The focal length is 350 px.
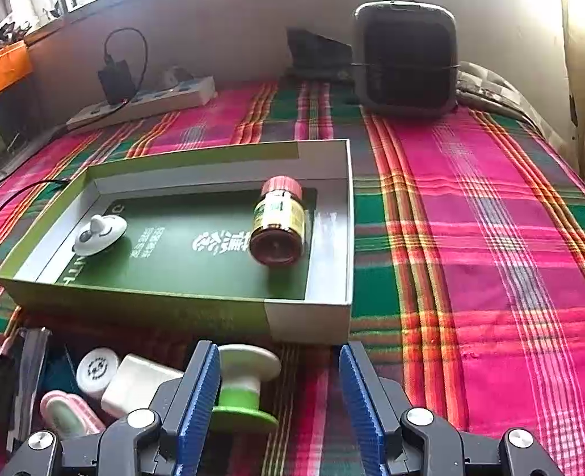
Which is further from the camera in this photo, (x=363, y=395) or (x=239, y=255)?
(x=239, y=255)

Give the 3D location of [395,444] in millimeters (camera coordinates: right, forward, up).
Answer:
(25, 69, -47)

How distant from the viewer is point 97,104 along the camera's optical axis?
1.699 ft

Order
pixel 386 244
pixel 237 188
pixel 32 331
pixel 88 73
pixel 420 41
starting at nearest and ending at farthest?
1. pixel 32 331
2. pixel 386 244
3. pixel 237 188
4. pixel 420 41
5. pixel 88 73

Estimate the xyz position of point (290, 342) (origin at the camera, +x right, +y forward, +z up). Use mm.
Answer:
(-1, 170, -52)

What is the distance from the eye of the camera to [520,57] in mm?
444

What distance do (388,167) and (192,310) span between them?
0.20 metres

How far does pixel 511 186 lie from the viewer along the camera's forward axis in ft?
0.84

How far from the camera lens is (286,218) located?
0.20 m

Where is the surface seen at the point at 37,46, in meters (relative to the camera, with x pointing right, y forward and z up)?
(-0.502, 0.484, 0.399)

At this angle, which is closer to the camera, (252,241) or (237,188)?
(252,241)

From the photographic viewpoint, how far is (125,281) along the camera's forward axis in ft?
0.70

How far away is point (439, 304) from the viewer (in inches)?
7.03

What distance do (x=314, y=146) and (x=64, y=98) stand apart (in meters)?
0.61

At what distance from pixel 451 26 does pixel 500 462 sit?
0.38 meters

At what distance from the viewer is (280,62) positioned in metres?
0.52

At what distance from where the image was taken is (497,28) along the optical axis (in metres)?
0.43

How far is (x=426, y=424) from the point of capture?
7.2 cm

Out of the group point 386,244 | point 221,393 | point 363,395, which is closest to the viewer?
point 363,395

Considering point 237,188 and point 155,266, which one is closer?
point 155,266

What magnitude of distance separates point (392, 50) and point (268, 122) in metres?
0.16

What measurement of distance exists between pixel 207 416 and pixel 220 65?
56.8cm

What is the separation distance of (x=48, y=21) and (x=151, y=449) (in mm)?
788
